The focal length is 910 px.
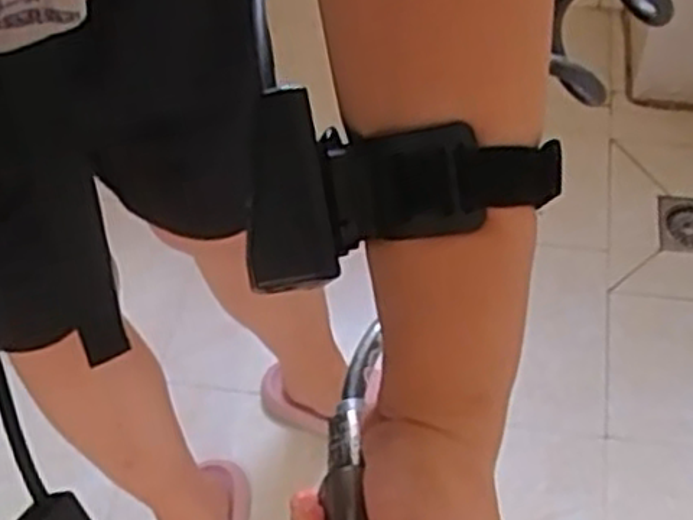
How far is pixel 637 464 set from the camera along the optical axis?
1.133 m

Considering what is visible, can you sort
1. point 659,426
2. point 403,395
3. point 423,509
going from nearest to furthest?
point 423,509 < point 403,395 < point 659,426

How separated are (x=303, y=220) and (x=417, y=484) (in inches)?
3.95

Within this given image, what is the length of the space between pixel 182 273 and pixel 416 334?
3.261 ft

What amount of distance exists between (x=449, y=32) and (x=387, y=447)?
0.456ft

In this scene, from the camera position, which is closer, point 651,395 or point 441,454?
point 441,454

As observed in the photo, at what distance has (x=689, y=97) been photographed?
58.01 inches

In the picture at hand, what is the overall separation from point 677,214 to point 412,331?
3.819ft

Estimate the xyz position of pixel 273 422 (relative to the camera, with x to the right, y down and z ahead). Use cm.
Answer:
(-9.6, 21.4, 120.3)

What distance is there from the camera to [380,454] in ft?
1.021

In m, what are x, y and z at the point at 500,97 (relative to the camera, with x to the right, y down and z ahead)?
(0.050, -0.053, 0.297)

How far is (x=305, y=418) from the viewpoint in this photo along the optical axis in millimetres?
1161

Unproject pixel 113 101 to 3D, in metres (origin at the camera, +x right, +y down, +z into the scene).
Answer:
(-0.141, -0.096, 0.558)

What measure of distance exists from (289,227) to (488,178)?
0.074 metres

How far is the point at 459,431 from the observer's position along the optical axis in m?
0.304

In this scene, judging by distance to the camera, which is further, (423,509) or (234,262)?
(234,262)

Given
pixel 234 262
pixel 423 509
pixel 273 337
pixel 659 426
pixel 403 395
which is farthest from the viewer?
pixel 659 426

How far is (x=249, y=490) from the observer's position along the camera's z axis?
44.89 inches

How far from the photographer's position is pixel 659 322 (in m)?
1.254

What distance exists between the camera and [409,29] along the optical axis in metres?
0.293

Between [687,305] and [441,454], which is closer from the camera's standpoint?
[441,454]

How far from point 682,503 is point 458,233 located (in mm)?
922

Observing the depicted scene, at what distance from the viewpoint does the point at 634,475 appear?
112.5cm
